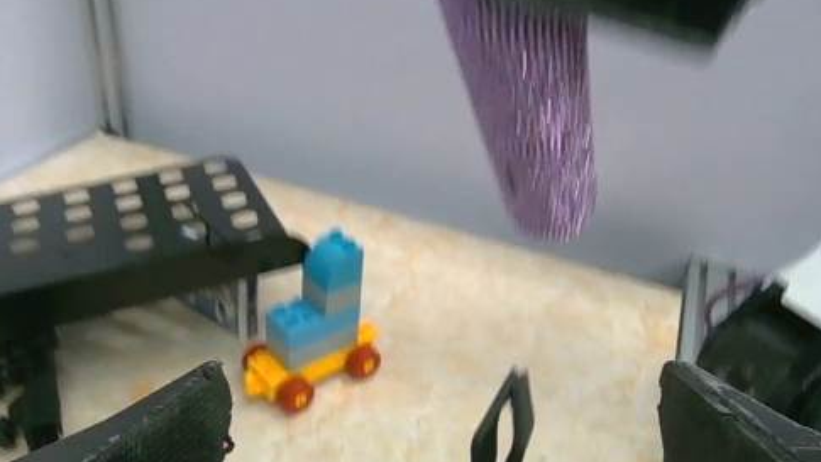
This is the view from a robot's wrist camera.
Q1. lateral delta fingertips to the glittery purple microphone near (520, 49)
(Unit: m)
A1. 0.019 metres right.

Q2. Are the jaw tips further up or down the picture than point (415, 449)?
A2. Up.

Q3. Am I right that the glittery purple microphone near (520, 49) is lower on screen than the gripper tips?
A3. No.

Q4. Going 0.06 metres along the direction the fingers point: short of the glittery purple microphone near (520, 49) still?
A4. Yes.

